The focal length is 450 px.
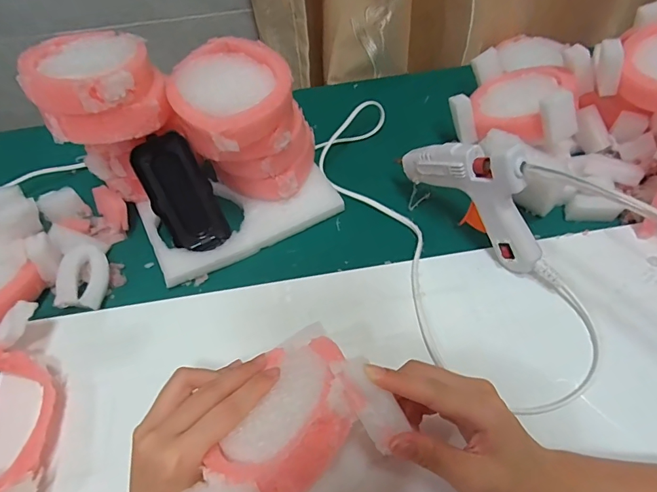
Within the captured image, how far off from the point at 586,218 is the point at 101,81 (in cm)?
43.0

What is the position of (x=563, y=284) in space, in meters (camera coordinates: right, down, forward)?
(0.189, 0.031, 0.362)

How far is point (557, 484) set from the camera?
0.810 ft

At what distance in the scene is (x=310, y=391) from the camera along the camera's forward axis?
0.254 meters

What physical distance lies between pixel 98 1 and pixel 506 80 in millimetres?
522

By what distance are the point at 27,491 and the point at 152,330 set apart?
0.415 ft

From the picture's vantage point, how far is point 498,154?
329mm

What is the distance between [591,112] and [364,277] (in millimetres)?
289

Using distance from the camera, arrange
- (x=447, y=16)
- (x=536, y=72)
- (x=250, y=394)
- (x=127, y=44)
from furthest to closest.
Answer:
(x=447, y=16), (x=536, y=72), (x=127, y=44), (x=250, y=394)

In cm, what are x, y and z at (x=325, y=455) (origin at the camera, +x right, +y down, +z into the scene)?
(-0.2, 10.6, 22.8)

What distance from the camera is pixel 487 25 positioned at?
582 millimetres

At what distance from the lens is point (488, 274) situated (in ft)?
1.277

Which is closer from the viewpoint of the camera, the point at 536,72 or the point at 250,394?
the point at 250,394

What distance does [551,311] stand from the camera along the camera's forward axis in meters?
0.370

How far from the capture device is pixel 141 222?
1.428 feet

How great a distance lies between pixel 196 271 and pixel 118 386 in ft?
0.366

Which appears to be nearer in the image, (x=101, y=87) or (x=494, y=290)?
(x=101, y=87)

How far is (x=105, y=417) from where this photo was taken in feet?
1.071

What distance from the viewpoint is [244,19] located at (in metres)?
0.596

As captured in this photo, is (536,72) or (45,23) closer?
(536,72)

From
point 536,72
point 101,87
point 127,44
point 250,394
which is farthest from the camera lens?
point 536,72

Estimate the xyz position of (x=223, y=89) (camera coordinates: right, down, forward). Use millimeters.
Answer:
(-85, -127, 364)

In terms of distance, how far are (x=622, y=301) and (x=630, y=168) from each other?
136 millimetres
